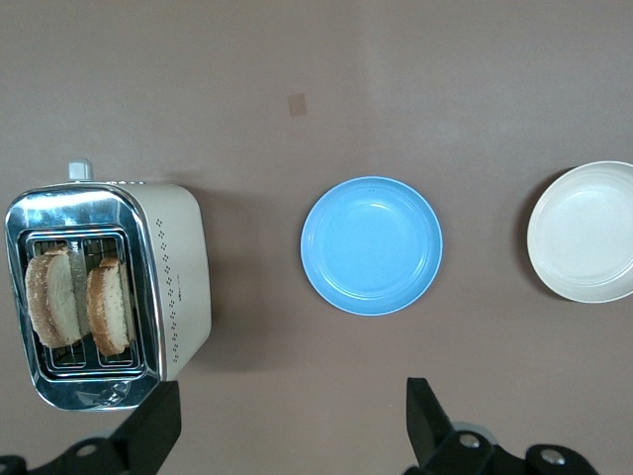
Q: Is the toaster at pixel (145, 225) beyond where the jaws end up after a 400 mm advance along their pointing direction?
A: No.
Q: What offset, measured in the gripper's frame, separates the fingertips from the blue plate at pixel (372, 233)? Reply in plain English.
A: For the tool tip to get to the blue plate at pixel (372, 233), move it 85 mm to the right, 41 mm up and 393 mm forward.
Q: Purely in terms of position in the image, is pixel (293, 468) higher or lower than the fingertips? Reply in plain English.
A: In the image, pixel (293, 468) appears lower than the fingertips.
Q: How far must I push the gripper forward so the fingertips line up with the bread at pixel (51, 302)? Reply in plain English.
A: In the gripper's forward direction, the gap from the tips to the bread at pixel (51, 302) measures 198 mm.
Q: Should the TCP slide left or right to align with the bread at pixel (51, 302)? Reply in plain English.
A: Relative to the end effector, the bread at pixel (51, 302) falls on the left.
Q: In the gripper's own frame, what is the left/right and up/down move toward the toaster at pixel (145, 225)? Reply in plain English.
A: The horizontal and vertical correction to target the toaster at pixel (145, 225) is 170 mm to the left and 59 mm up.
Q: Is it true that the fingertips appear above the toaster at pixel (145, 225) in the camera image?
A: No.
